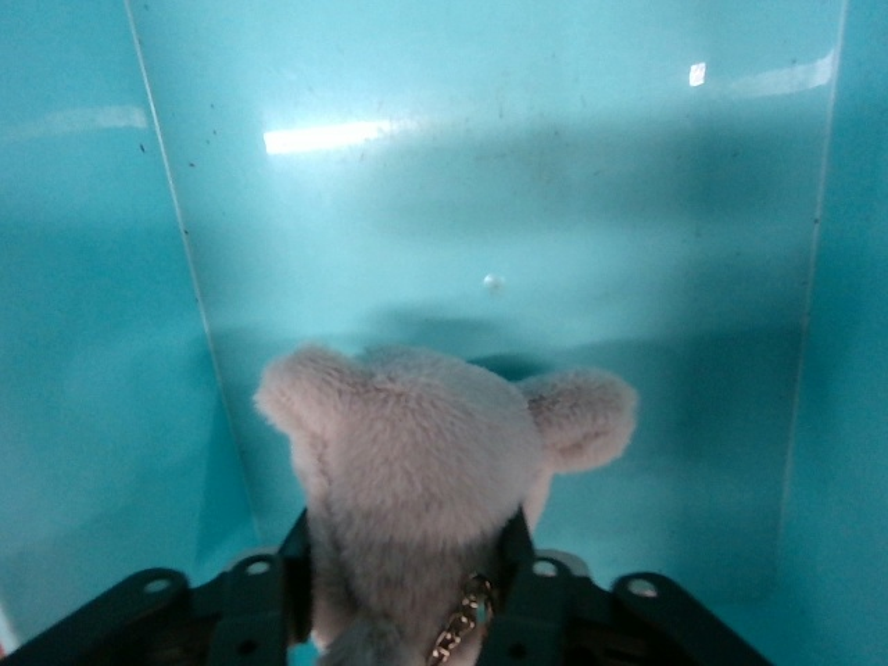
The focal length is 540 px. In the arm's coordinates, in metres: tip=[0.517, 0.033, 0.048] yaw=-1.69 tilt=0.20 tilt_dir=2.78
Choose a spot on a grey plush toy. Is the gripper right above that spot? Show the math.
Grey plush toy: pixel (418, 473)
Where the gripper would land: (414, 542)
Error right in the picture ≈ 0.004 m
Error up in the picture ≈ 0.034 m
Picture right, in the arm's axes = (cos(yaw), sin(yaw)) = (cos(-1.69), sin(-1.69)) = (-0.119, -0.993)
Picture up, in the arm's axes = (-sin(yaw), cos(yaw)) = (0.993, -0.119)
Move = error right × picture right + error up × picture up = 0.004 × (-0.119, -0.993) + 0.034 × (0.993, -0.119) = (0.033, -0.008) m
Target = tip + move = (0.517, 0.033) + (0.033, -0.008) = (0.550, 0.025) m
Length of the move = √(0.033² + (-0.008)²) = 0.034 m
Lined up (within 0.02 m)? 0.034 ≥ 0.02, so no
